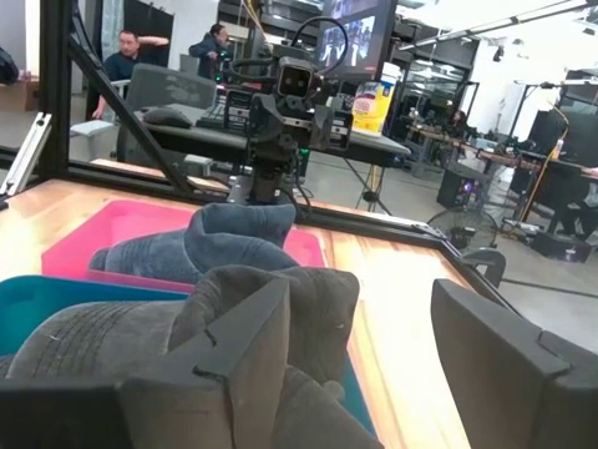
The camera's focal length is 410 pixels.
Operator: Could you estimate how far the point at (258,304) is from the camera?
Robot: I'd estimate 8.7cm.
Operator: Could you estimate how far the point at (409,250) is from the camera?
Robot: I'd estimate 75.5cm.
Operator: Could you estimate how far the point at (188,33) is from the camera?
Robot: I'd estimate 453.5cm.
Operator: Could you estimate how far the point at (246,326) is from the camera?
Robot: I'd estimate 7.6cm.
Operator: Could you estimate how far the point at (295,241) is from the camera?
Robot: I'd estimate 54.9cm.
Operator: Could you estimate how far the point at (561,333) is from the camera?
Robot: I'd estimate 233.2cm.
